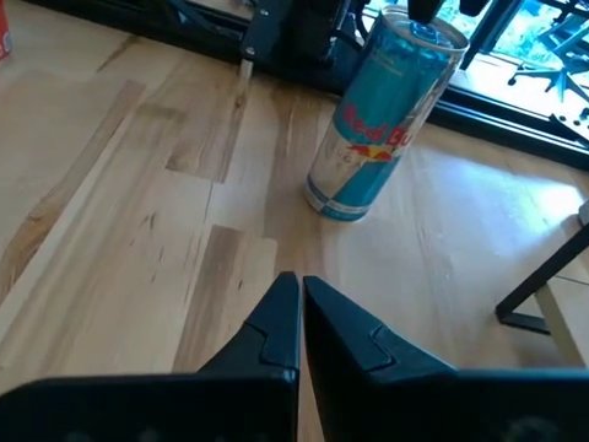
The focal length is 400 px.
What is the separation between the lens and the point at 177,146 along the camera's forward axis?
298 mm

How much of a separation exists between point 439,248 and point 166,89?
0.265 m

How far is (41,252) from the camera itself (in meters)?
0.208

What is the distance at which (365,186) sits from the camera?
0.273 meters

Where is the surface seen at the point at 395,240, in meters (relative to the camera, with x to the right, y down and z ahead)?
(0.075, 0.014, 0.302)

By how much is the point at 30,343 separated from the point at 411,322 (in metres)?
0.212

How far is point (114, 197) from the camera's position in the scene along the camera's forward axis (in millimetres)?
248

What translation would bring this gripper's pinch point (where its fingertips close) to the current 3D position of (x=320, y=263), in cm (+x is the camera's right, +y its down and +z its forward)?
(1.3, 0.9, 15.6)

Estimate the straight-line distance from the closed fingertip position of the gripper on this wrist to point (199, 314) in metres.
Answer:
0.122

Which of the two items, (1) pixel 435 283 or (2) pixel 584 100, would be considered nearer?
(1) pixel 435 283

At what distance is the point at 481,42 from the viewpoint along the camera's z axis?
2230mm

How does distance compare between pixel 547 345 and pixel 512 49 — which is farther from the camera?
pixel 512 49

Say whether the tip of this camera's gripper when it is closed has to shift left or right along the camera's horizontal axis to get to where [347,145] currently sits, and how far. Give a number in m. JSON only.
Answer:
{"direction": "right", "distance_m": 0.029}

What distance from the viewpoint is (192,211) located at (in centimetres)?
26.0

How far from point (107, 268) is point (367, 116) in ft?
0.566

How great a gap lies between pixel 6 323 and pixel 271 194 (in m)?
0.179

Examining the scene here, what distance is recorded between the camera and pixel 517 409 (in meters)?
0.036

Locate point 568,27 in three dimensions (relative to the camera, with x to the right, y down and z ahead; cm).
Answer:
(195.1, -138.0, 293.8)

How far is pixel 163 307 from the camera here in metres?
0.210

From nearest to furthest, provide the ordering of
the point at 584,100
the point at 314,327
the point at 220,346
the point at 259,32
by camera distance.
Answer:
the point at 314,327
the point at 220,346
the point at 259,32
the point at 584,100

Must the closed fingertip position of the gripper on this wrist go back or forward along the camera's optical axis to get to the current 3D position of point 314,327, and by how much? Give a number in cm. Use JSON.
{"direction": "back", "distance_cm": 2.6}

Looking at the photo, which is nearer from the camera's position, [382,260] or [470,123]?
[382,260]

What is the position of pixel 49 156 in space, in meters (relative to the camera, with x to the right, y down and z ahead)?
(-0.163, -0.043, 0.254)

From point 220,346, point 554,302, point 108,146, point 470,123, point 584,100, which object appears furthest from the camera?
point 584,100

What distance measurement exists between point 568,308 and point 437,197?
0.142m

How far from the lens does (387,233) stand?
0.303m

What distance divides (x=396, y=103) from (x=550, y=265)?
133 millimetres
